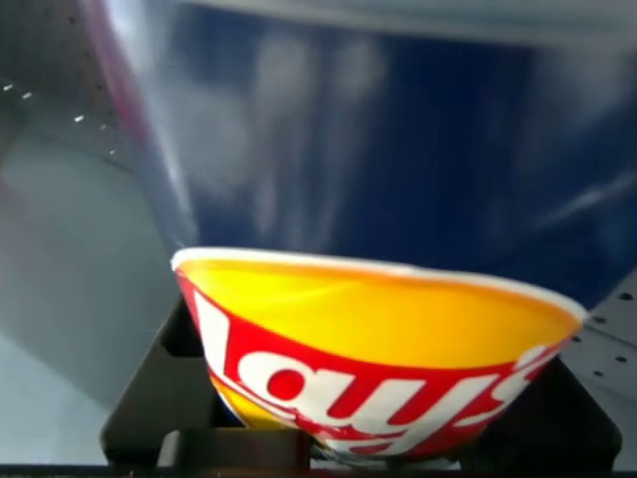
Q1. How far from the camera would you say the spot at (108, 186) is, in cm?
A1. I'd estimate 41.0 cm.

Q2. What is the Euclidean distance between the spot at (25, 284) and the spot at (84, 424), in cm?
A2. Best guess: 14.1 cm.

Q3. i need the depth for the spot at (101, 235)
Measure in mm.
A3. I'd say 381 mm.

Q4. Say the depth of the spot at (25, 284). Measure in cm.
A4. About 35.3 cm.

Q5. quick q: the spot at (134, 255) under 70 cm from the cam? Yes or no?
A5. Yes.

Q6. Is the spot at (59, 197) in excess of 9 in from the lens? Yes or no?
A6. Yes.

